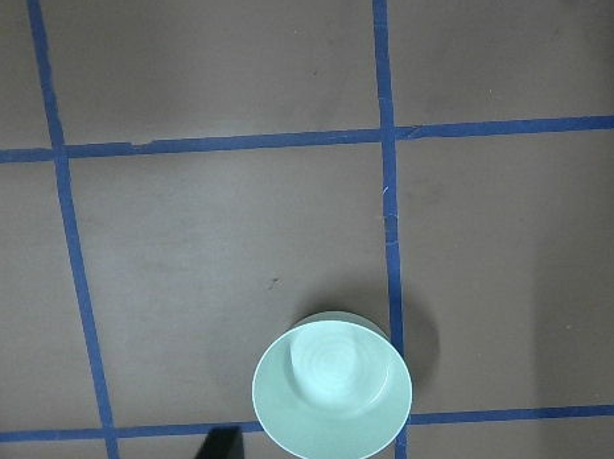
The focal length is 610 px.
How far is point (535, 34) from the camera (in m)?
0.435
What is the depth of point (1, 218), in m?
0.470
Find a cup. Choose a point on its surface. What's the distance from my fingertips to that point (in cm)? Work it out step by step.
Where the fingertips would meet: pixel (426, 437), depth ≈ 16.0 cm
Cup: pixel (330, 381), depth ≈ 50.3 cm
Forward = object depth - fingertip depth = 50.3 - 16.0 = 34.3 cm
Right of the fingertips ≈ -5.3 cm
Down from the fingertips ≈ 7.8 cm
Straight-line distance = √(forward² + right² + down²) = √(34.3² + (-5.3)² + 7.8²) = 35.6 cm
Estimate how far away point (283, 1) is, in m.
0.429
